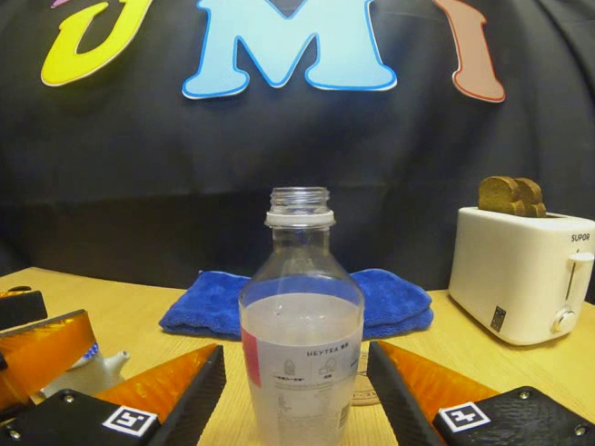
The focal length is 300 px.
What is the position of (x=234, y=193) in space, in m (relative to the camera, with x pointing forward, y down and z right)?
(0.422, -0.051, -0.094)

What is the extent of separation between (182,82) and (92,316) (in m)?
0.435

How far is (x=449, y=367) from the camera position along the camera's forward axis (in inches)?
8.84

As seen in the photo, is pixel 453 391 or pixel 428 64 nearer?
pixel 453 391

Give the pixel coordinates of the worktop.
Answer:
[583,371]

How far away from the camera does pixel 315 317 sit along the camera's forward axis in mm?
103

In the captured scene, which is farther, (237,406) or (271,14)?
(271,14)

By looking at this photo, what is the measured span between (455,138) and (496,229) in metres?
0.224

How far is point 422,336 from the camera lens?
293mm

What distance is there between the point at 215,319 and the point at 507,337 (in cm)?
33.4

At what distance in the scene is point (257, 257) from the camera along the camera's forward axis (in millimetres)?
442

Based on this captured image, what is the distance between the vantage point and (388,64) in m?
0.396

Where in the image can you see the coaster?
[361, 380]

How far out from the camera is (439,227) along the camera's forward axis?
435mm

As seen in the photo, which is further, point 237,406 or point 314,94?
point 314,94

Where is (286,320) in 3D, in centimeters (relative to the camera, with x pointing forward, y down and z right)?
(10.3, 4.2, -0.4)

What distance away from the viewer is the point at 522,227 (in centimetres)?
22.4

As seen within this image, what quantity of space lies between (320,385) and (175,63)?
527mm

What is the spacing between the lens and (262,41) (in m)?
0.389
